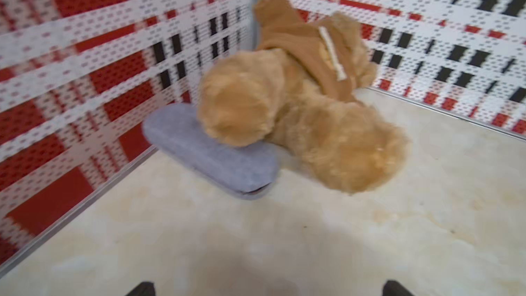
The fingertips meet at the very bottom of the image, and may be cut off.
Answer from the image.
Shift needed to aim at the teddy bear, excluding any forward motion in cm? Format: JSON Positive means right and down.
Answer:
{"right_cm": 1.0, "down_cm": -5.1}
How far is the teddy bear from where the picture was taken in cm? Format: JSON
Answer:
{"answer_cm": 17.8}
